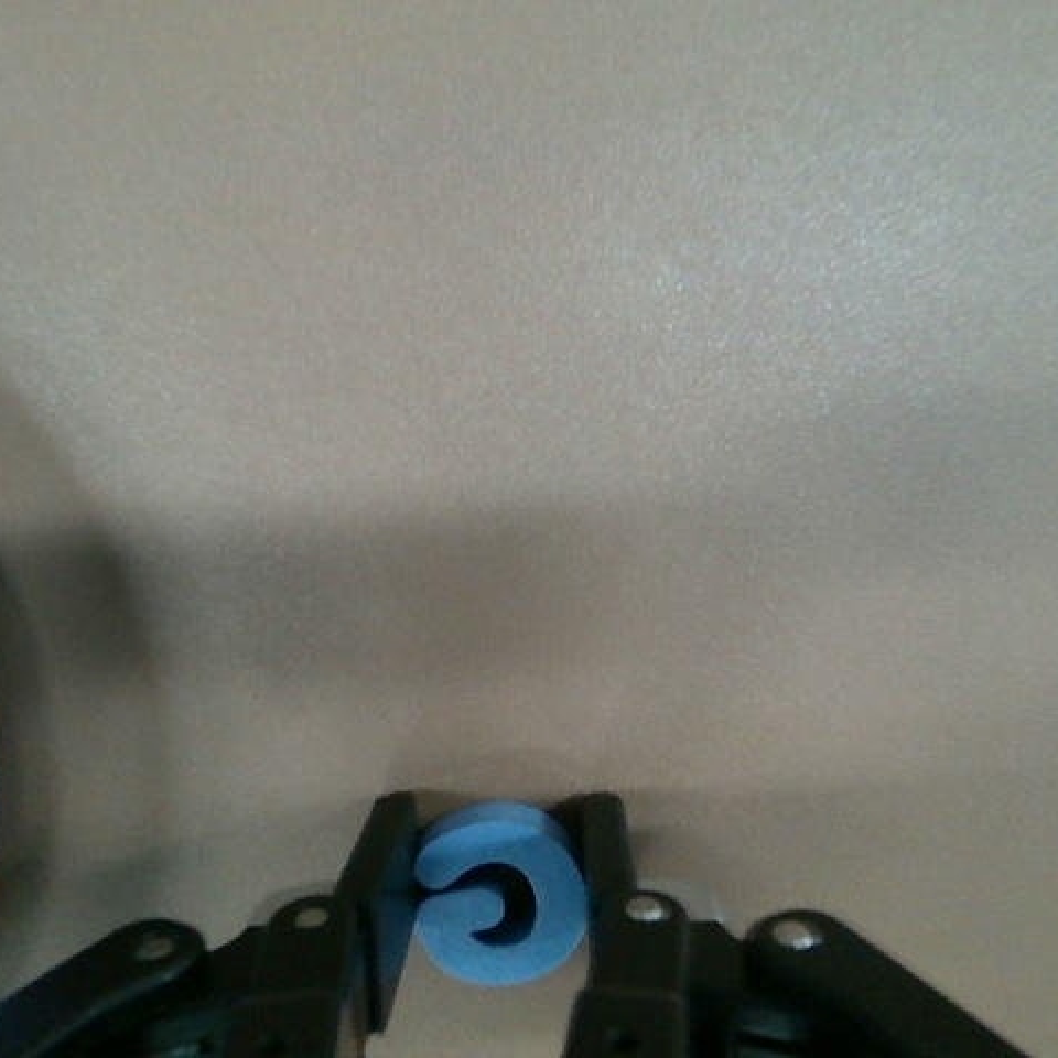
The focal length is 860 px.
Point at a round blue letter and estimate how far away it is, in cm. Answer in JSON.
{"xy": [499, 900], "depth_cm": 15.0}
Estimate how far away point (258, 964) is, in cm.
10.6
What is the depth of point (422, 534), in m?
0.150
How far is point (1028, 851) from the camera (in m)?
0.155
